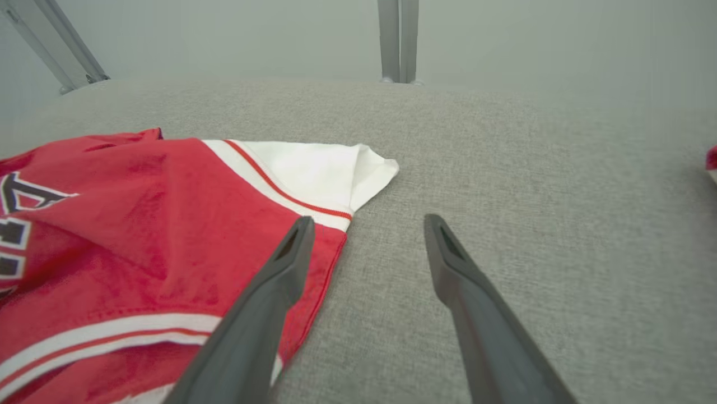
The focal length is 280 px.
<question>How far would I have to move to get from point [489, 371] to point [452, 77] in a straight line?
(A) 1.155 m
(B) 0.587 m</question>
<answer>B</answer>
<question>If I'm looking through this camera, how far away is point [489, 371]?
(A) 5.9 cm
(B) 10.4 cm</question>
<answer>A</answer>
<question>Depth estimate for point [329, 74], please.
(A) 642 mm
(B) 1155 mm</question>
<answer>A</answer>
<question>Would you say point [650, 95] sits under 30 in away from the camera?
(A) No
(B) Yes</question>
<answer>B</answer>
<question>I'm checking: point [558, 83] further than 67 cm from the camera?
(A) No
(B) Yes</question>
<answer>A</answer>
